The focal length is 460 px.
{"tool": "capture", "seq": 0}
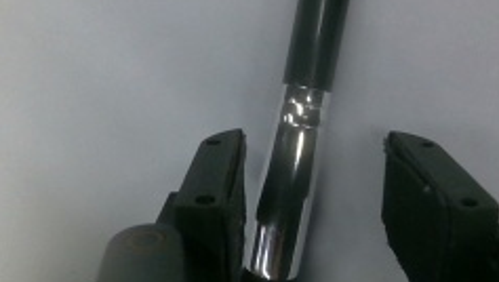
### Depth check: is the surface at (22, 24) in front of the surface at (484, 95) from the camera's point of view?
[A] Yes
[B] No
B

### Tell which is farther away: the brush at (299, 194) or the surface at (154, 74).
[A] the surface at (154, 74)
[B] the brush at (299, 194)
A

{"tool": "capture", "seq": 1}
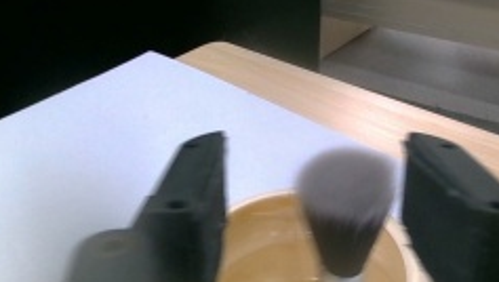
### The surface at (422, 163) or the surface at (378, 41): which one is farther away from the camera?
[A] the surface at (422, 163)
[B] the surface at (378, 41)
B

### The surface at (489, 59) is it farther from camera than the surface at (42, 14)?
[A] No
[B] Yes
B

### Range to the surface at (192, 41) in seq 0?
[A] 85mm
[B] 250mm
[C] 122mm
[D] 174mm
C

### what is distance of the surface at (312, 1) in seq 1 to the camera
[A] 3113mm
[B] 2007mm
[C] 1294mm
C

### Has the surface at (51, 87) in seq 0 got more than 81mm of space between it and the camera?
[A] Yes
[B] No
A

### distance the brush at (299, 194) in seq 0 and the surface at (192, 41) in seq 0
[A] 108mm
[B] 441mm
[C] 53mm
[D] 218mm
C

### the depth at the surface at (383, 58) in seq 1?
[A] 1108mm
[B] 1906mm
B

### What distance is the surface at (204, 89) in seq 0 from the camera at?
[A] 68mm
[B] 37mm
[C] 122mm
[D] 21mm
C

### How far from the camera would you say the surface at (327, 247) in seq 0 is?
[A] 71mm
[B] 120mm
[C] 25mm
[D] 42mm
B

